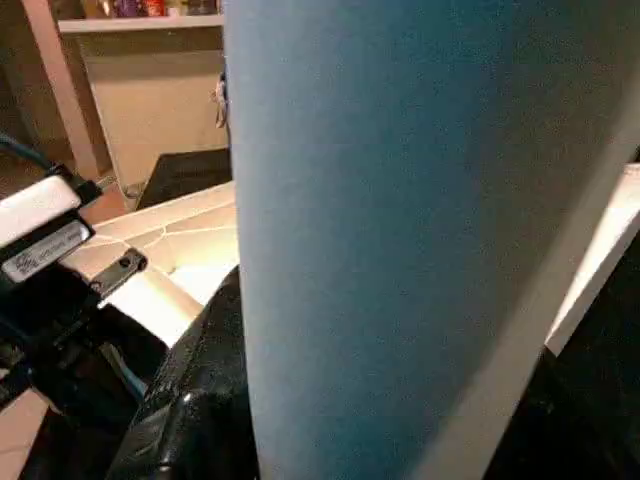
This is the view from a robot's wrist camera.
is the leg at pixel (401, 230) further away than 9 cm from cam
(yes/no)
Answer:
no
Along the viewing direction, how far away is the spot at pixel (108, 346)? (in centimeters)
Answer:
~25.1 cm
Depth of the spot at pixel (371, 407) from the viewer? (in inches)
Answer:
~2.4 in
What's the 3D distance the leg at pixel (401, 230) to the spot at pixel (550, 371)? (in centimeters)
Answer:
~4.7 cm
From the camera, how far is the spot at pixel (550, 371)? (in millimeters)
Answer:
~71 mm
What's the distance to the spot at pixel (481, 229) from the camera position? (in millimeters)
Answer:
~47 mm
